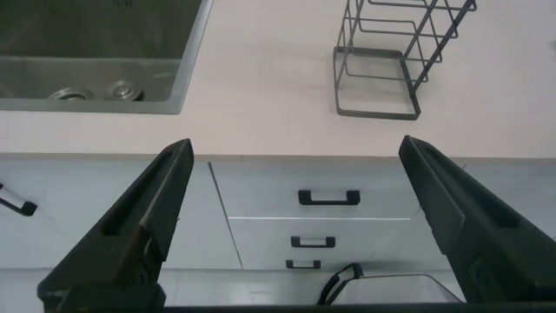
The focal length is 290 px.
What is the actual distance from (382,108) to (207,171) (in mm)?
277

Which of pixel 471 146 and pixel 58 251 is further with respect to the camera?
pixel 58 251

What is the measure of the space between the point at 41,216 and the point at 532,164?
34.78 inches

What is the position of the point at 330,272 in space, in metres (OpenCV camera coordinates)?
(0.197, 0.404, 0.997)

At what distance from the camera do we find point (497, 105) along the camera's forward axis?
0.43 meters

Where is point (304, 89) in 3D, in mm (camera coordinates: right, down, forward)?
(46, -106, 437)

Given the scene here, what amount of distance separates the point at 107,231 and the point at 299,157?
0.30m

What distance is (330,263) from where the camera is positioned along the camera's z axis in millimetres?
844

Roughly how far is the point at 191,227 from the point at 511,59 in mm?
711

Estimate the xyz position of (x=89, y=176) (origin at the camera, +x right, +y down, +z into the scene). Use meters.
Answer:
(-0.292, 0.028, 0.446)

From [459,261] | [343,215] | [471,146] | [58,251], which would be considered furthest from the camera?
[58,251]

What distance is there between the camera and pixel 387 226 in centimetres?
60.1

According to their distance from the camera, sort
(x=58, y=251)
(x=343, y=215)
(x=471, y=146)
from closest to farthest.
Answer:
1. (x=471, y=146)
2. (x=343, y=215)
3. (x=58, y=251)

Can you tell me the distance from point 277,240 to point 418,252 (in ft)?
1.33

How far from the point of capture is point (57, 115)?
395mm

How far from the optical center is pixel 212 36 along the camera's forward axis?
0.53 meters

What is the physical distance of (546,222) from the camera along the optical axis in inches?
23.52

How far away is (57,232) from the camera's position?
2.186ft

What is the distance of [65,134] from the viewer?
0.38 metres

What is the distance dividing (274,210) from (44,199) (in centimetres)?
42.8

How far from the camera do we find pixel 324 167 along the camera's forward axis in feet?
1.34

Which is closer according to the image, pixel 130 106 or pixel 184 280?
pixel 130 106
